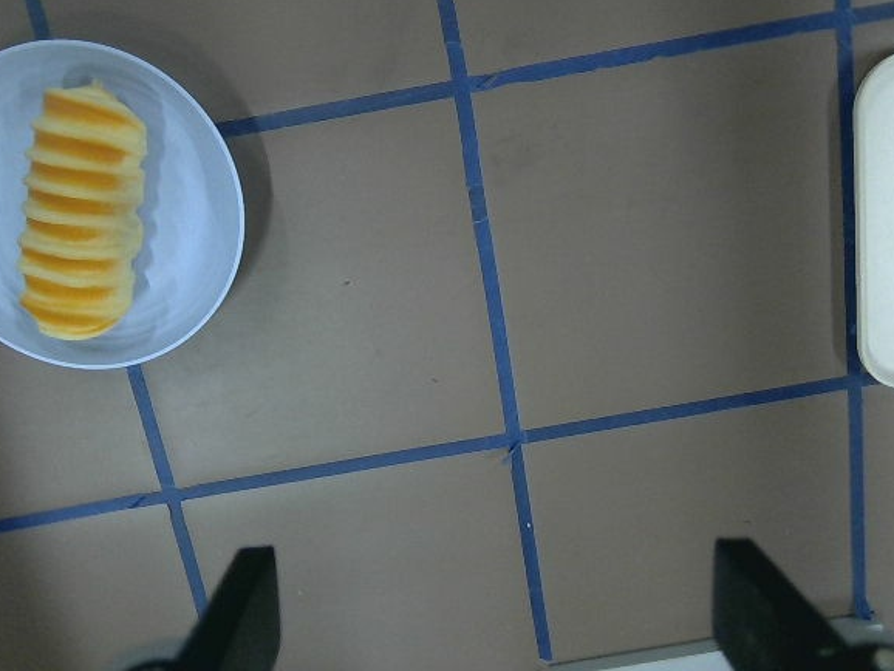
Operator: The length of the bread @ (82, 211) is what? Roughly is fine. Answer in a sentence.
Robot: Taking its longest dimension, the bread @ (82, 211) measures about 6 inches.
